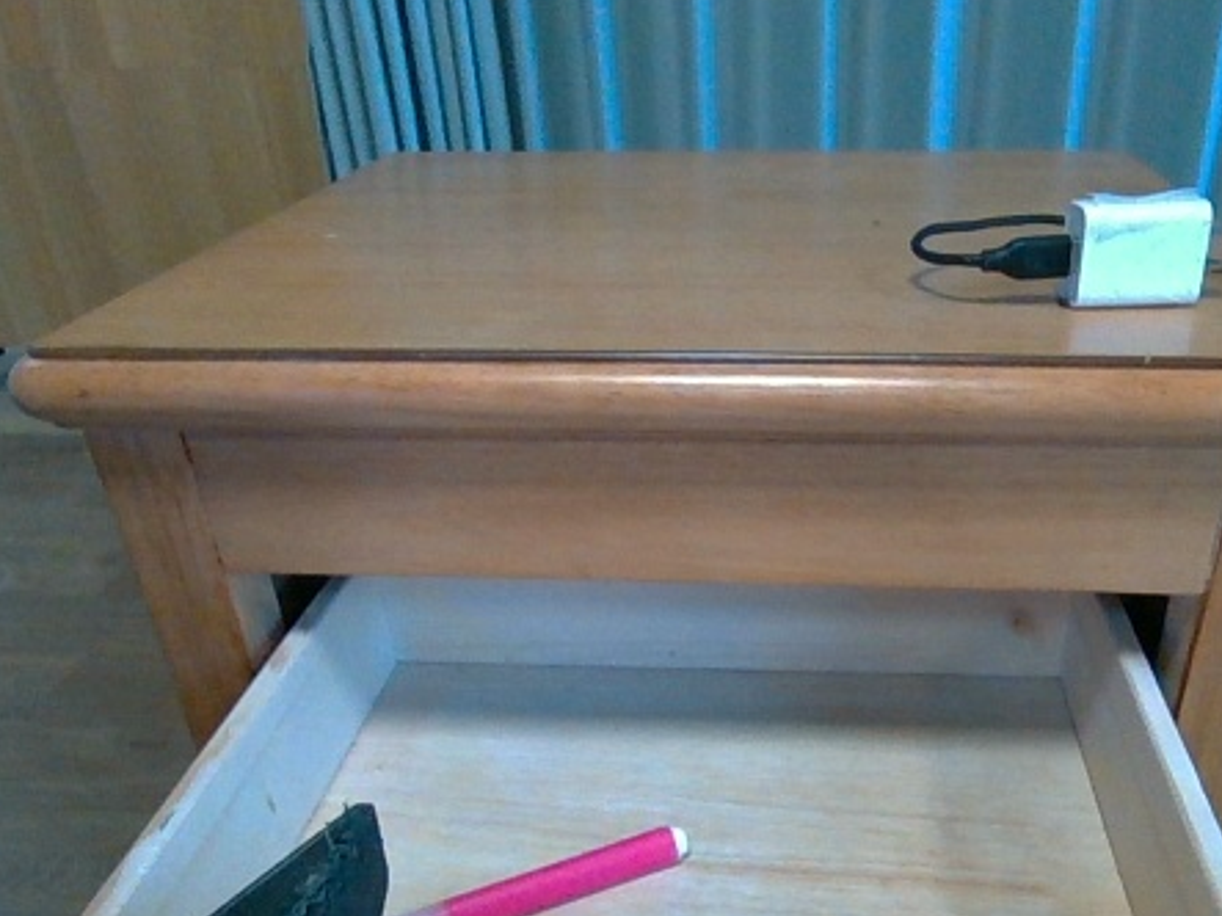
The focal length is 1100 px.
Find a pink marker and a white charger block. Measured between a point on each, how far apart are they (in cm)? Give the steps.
Pink marker: at (489, 906), depth ≈ 40.8 cm
White charger block: at (1140, 244), depth ≈ 38.4 cm
Offset in the image plane ≈ 33.4 cm
Depth offset = 40.8 - 38.4 = 2.4 cm
Total distance = √(offset in the image plane² + depth offset²) = √(33.4² + 2.4²) = 33.5 cm
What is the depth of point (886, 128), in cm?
131.9
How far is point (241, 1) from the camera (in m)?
1.294
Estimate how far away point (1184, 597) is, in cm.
41.3
